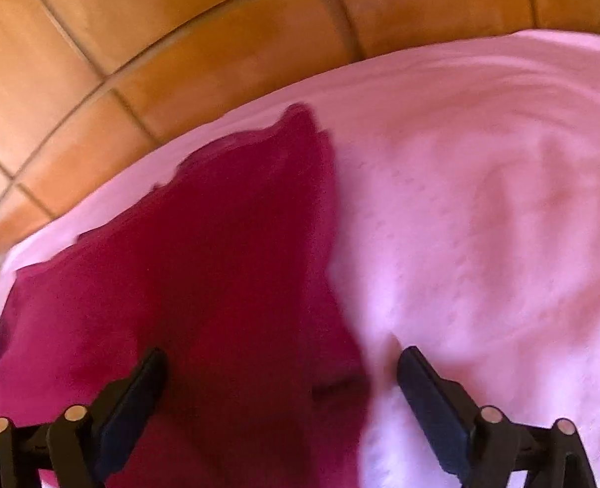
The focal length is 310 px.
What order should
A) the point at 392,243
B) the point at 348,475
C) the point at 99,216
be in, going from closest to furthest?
1. the point at 348,475
2. the point at 392,243
3. the point at 99,216

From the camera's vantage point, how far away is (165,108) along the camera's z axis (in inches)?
17.07

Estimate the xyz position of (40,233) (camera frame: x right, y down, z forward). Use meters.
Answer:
(-0.628, -0.043, 0.553)

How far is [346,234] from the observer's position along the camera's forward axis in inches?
6.21

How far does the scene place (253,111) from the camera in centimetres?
37.2

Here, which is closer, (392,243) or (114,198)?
(392,243)

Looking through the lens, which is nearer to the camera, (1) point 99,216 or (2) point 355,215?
(2) point 355,215

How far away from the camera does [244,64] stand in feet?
1.298

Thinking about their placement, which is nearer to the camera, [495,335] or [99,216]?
[495,335]

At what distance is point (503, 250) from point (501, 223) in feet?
0.052

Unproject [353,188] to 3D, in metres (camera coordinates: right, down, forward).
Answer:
(0.032, -0.033, 0.178)

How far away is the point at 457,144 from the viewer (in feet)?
0.555

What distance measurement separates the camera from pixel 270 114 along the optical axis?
33.9 centimetres

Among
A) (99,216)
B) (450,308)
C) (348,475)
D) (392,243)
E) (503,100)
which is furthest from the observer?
(99,216)

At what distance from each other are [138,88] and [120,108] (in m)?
0.053

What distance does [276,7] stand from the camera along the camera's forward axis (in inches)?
13.02

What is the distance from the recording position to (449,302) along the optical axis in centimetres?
11.5

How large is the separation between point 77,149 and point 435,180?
0.609 meters

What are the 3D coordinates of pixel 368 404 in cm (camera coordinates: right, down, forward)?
(2.8, 6.2, 10.6)

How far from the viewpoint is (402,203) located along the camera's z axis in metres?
0.157

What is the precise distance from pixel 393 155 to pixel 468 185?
55 millimetres

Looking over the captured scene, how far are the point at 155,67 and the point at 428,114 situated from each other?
398 millimetres

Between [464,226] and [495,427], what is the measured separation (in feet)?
0.315
